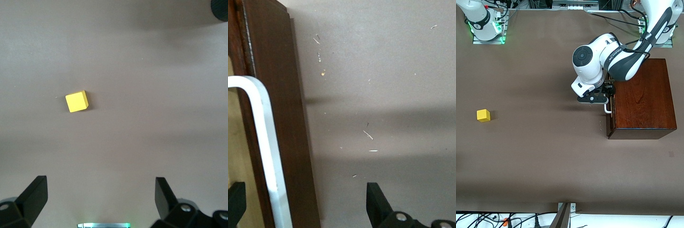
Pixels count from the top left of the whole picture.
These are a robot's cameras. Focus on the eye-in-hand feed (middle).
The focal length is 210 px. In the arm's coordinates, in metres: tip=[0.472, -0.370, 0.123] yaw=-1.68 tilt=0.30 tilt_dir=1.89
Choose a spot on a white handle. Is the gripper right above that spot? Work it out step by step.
White handle: at (267, 139)
Where the gripper would land: (338, 134)
Offset right in the picture ≈ -0.015 m
Offset up in the picture ≈ 0.050 m, after correcting for the viewing angle (in raw pixels, the point is below the landing spot)
Picture right, in the arm's axes = (cos(yaw), sin(yaw)) = (cos(-1.68), sin(-1.68)) = (-0.109, -0.994)
Picture up, in the arm's axes = (-sin(yaw), cos(yaw)) = (0.994, -0.109)
Move = offset right × picture right + offset up × picture up = -0.015 × (-0.109, -0.994) + 0.050 × (0.994, -0.109) = (0.051, 0.009) m
New position = tip + move = (0.472, -0.370) + (0.051, 0.009) = (0.523, -0.361) m
Distance to move = √(0.051² + 0.009²) = 0.052 m
Lined up (within 0.02 m)? 0.052 ≥ 0.02, so no
